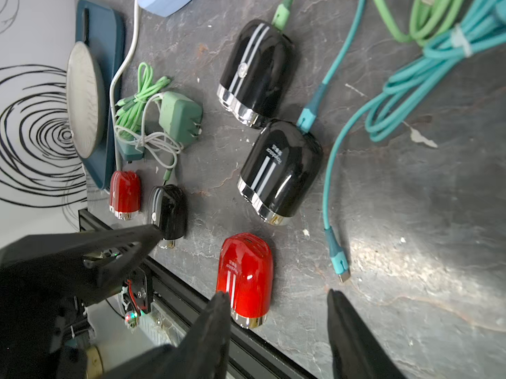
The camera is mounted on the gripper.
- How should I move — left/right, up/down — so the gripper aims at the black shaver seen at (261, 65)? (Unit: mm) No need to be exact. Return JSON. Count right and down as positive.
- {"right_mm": -14, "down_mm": -77}
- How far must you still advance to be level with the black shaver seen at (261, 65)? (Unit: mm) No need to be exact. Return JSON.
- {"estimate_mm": 119}
